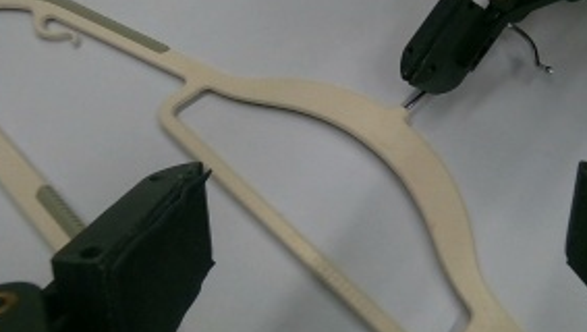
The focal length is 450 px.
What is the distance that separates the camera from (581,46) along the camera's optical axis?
21.6 centimetres

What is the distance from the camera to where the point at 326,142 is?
0.625 feet

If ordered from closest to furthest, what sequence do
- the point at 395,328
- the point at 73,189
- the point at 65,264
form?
the point at 65,264 < the point at 395,328 < the point at 73,189

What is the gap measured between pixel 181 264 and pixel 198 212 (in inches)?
0.44

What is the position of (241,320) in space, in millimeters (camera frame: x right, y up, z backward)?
(-17, -51, -153)

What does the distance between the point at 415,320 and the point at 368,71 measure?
0.116 meters

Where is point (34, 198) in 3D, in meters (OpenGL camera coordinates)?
(-0.096, -0.012, -0.180)

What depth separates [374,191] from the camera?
176 millimetres

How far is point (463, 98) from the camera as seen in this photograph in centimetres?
20.1

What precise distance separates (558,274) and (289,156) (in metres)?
0.112

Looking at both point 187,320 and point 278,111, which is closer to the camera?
point 187,320

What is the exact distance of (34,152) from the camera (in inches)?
7.60

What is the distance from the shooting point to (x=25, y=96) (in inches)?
8.25

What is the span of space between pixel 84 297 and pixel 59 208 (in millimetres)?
124

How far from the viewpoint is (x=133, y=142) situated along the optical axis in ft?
0.637

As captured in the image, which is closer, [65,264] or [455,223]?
[65,264]

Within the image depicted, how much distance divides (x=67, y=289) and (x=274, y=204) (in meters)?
0.112

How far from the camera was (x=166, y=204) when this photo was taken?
0.275 feet

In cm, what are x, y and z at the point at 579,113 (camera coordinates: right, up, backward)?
(13.2, 2.4, -19.3)

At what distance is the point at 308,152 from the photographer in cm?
18.8

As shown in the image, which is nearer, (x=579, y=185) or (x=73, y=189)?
(x=579, y=185)

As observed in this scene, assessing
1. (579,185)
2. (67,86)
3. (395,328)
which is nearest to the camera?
(579,185)

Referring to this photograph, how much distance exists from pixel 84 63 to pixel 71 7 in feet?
0.138
